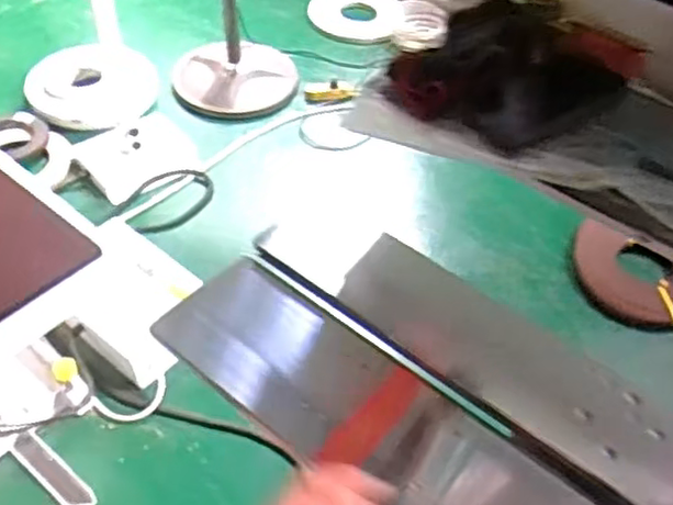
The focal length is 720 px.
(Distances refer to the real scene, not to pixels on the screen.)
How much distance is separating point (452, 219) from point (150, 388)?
1.012m

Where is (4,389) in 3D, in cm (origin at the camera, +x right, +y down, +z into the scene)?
(-71.4, 29.5, 161.3)

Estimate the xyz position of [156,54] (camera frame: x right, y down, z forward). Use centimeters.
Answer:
(-63.6, -70.3, 259.6)

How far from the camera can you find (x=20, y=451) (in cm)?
164.3

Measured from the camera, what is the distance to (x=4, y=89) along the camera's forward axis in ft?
8.413

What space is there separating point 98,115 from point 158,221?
59.7 centimetres

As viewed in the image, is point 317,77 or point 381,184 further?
point 317,77

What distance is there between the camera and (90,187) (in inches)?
85.50

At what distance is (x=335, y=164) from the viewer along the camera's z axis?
7.663ft

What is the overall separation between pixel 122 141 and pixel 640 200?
1.882 meters

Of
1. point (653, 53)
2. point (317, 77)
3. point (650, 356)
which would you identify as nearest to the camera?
point (653, 53)

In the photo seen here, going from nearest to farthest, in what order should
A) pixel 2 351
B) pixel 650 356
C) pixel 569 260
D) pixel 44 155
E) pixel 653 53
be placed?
pixel 653 53 → pixel 2 351 → pixel 650 356 → pixel 569 260 → pixel 44 155

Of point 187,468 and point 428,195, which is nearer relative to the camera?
point 187,468

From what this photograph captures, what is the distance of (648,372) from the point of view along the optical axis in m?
1.820

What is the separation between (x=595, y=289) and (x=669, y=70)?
4.841 ft

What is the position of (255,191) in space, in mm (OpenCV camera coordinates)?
(-245, -185, 2207)

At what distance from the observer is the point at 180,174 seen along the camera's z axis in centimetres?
224.0

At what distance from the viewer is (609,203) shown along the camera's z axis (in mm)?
594

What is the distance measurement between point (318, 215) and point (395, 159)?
362mm

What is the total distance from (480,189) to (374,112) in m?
1.523

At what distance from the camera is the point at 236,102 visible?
249.0 centimetres

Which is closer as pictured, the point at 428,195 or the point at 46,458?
the point at 46,458

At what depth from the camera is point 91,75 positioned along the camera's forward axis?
2521 millimetres
